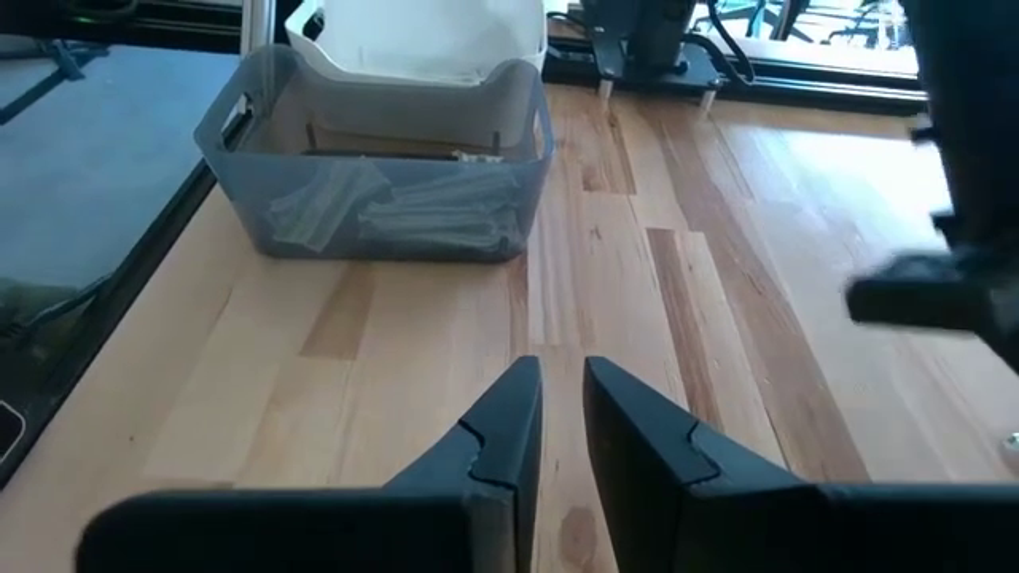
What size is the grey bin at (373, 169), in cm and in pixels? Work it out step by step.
Actual size ≈ 18.7 cm
Edge pixels: (200, 146), (547, 168)
Size in pixels = √((547 − 200)² + (168 − 146)²) = 348 px
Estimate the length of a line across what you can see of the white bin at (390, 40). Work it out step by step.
Actual size ≈ 19.3 cm
Edge pixels: (290, 42), (546, 42)
Size in pixels = 546 − 290 = 256 px
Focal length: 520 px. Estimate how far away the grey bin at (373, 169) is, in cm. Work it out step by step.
Depth = focal length × actual size / size in pixels = 520 × 18.7 / 348 = 27.9 cm
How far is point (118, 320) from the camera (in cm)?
28.1
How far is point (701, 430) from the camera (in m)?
0.072
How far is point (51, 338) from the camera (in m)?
0.260
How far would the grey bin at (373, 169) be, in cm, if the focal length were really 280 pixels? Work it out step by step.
Depth = focal length × actual size / size in pixels = 280 × 18.7 / 348 = 15.0 cm
